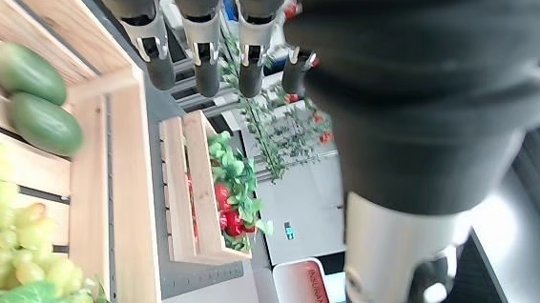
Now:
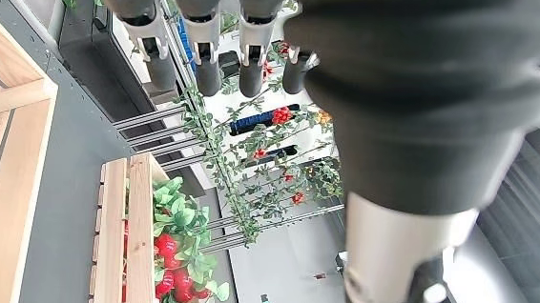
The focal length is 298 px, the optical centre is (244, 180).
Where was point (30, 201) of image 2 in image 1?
[148, 176]
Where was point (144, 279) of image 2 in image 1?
[211, 221]
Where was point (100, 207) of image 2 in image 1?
[164, 162]
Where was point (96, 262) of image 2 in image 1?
[169, 208]
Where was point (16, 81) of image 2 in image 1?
[109, 69]
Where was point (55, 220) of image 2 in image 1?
hidden
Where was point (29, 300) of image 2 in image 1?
hidden
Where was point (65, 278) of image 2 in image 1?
hidden
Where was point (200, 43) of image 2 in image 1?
on the gripper
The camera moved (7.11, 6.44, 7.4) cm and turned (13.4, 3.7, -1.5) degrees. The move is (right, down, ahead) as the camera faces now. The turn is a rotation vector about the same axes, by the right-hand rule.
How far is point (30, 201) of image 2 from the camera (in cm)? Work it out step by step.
Same point in image 1: (148, 176)
Lens distortion: small
With the camera's turn undone = (148, 176) rotated by (-13.4, -3.7, 1.5) degrees = (123, 245)
Parallax in x = 123 - 30 = 93 px
Pixels from centre = 123 - 244 = -121 px
Depth = (focal length * move right - pixels from centre * move ahead) / parallax = (298 * 7.11 - (-121) * 7.4) / 93 = (2118.78 - (-895.4)) / 93 = 3014.18 / 93 = 32.4 cm
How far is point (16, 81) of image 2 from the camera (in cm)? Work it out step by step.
Same point in image 1: (109, 69)
Lens distortion: small
With the camera's turn undone = (109, 69) rotated by (-13.4, -3.7, 1.5) degrees = (96, 138)
Parallax in x = 96 - 16 = 80 px
Pixels from centre = 96 - 244 = -148 px
Depth = (focal length * move right - pixels from centre * move ahead) / parallax = (298 * 7.11 - (-148) * 7.4) / 80 = (2118.78 - (-1095.2)) / 80 = 3213.98 / 80 = 40.2 cm
